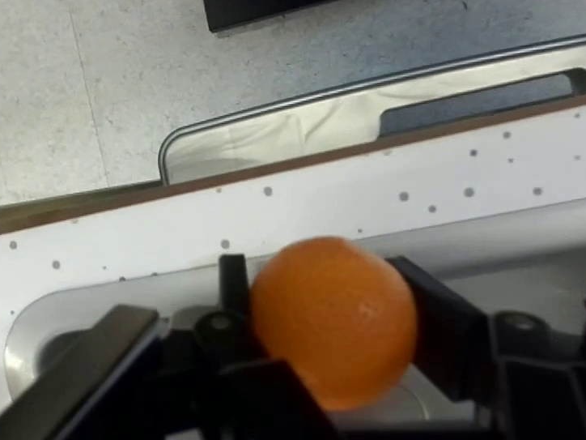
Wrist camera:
Question: Where along the depth axis is the round orange ball @ column 333, row 331, counting from the camera?
Answer: It's 134 mm away.

Question: depth from camera for the spot at column 112, row 383
Answer: Close to 99 mm.

Question: Is the spot at column 262, row 256 more than 350 mm from where the picture was taken?
Answer: No.

Question: Roughly how far is the spot at column 262, row 256 from the round orange ball @ column 333, row 331 in the actual scene?
Answer: I get 63 mm.

Question: closer one? the spot at column 464, row 14 / the spot at column 256, row 233
Answer: It looks like the spot at column 256, row 233 is nearer.

Question: What's the z-distance of the spot at column 324, row 176 from the camera?
Answer: About 188 mm from the camera.

Question: Okay, the spot at column 116, row 146 versus the spot at column 4, row 433: which one's closer to the camera?
Answer: Going with the spot at column 4, row 433.

